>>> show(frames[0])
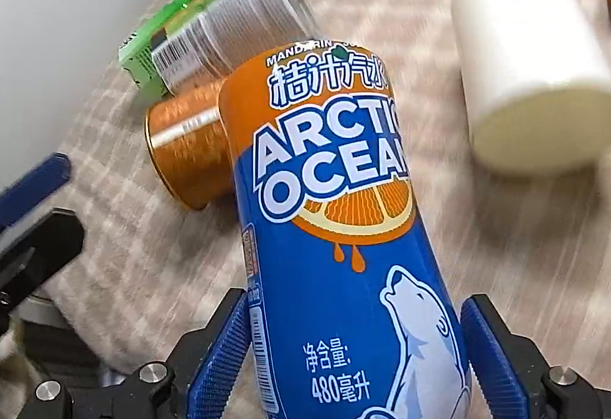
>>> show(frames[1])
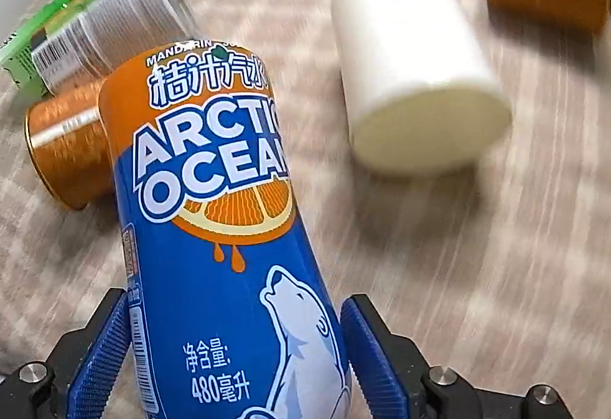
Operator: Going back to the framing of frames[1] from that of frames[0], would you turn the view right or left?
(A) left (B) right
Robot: (B)
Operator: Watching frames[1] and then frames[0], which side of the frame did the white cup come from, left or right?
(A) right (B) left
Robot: (B)
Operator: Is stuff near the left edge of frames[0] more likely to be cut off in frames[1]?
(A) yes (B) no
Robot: (A)
